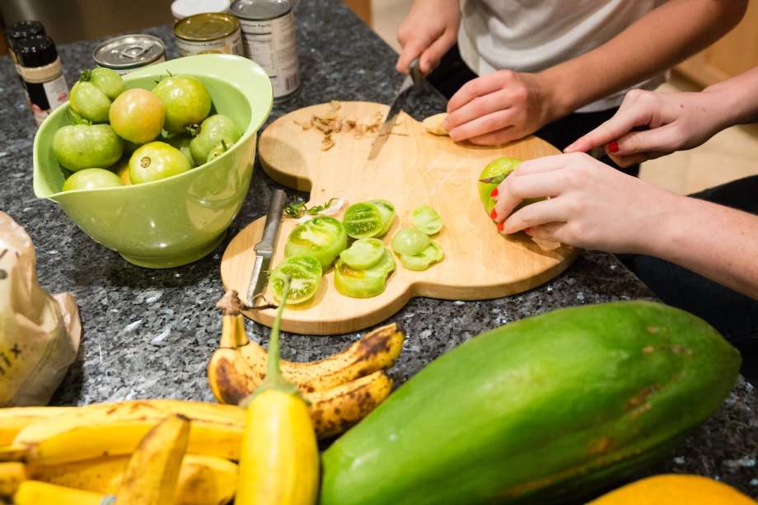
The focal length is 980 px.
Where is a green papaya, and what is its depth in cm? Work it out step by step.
Pixel: (537, 409)
Endpoints: (323, 475), (735, 350)
Span in the image = sqrt((735 - 323)^2 + (475 - 350)^2) = 431 px
Real span: about 34.8 cm
Distance from the camera = focal length * real span / span in the image = 980 * 34.8 / 431 = 79.1 cm
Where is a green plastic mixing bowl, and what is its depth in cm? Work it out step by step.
Pixel: (175, 198)
Endpoints: (93, 237), (269, 87)
Span in the image = sqrt((269 - 93)^2 + (237 - 87)^2) = 231 px
Real span: about 24.0 cm
Distance from the camera = focal length * real span / span in the image = 980 * 24.0 / 231 = 101.8 cm
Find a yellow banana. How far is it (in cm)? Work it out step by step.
Pixel: (128, 431)
Endpoints: (0, 451), (244, 421)
Span in the image = sqrt((244 - 0)^2 + (451 - 421)^2) = 246 px
Real span: about 20.2 cm
Distance from the camera = focal length * real span / span in the image = 980 * 20.2 / 246 = 80.5 cm
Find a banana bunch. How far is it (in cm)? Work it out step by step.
Pixel: (316, 379)
Endpoints: (211, 357), (390, 384)
Span in the image = sqrt((390 - 211)^2 + (384 - 357)^2) = 181 px
Real span: about 16.5 cm
Distance from the camera = focal length * real span / span in the image = 980 * 16.5 / 181 = 89.3 cm
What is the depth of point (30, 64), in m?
1.193
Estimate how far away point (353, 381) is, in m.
0.889
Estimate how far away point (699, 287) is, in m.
1.173
